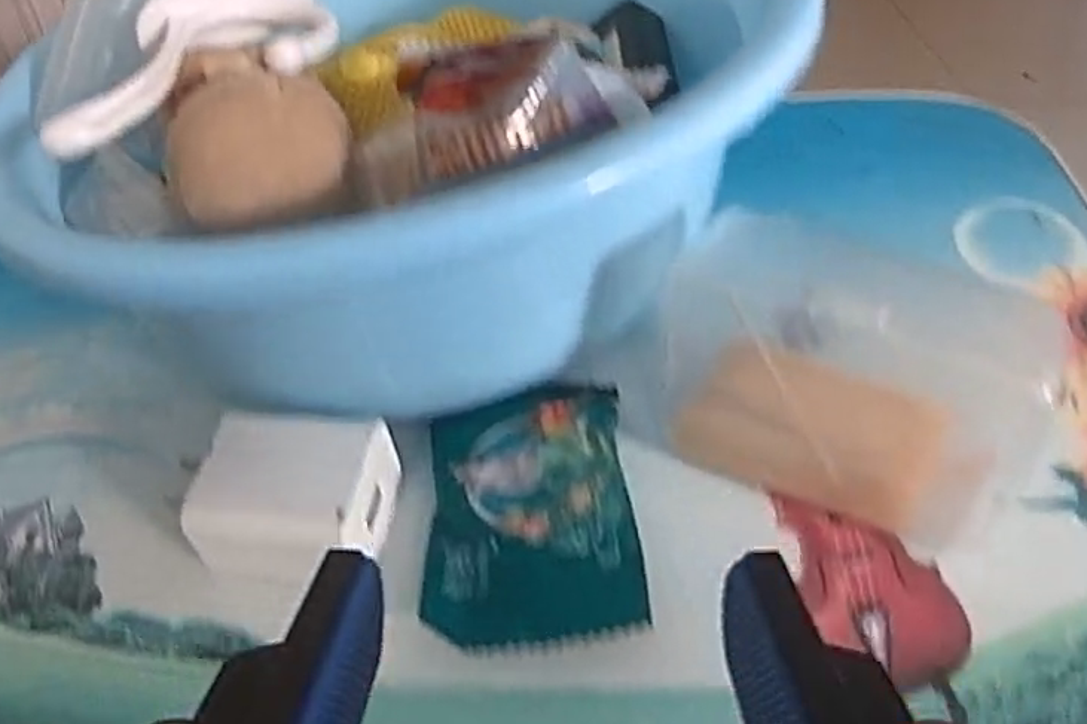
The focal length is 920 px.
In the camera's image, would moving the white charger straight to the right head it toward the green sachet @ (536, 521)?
yes
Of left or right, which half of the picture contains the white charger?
left
